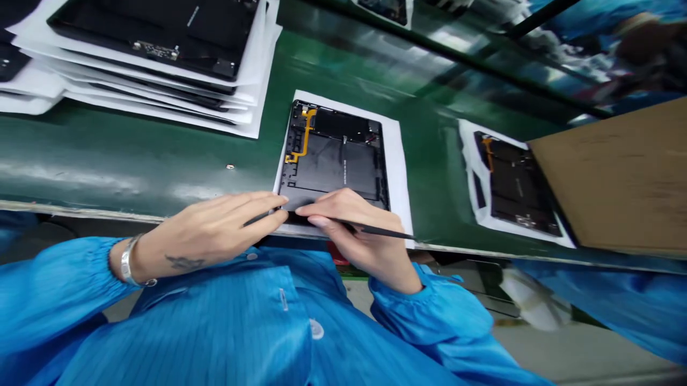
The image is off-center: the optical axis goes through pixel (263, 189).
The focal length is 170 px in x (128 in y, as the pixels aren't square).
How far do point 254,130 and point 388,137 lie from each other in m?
0.22

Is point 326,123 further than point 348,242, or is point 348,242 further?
point 326,123

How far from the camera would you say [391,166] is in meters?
0.25

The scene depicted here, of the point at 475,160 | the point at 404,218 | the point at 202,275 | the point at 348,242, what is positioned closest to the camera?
the point at 348,242

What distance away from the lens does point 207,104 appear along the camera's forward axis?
186mm

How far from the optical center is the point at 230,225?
13.0 centimetres

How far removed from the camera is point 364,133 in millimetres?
268

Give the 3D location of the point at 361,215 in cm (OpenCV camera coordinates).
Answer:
(7.8, 2.8, 13.6)

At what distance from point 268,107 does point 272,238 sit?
12.27 inches

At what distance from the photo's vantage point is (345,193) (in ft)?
0.53

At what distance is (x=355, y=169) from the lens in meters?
0.24

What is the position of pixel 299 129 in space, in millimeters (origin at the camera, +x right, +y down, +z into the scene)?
(51, -112, 240)

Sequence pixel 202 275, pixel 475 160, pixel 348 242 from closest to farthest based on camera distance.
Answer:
pixel 348 242 → pixel 202 275 → pixel 475 160

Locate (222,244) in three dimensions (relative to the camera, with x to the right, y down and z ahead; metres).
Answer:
(-0.029, 0.052, 0.121)

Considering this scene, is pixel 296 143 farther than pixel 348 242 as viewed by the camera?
Yes

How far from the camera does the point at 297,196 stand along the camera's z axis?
0.665 ft

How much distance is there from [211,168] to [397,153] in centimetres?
28.4

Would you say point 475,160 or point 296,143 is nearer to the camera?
point 296,143

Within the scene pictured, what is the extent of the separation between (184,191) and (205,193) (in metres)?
0.02

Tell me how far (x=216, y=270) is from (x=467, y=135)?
21.41 inches

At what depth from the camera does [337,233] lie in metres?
0.15

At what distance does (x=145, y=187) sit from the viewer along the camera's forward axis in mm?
172

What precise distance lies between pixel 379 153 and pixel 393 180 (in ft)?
0.19
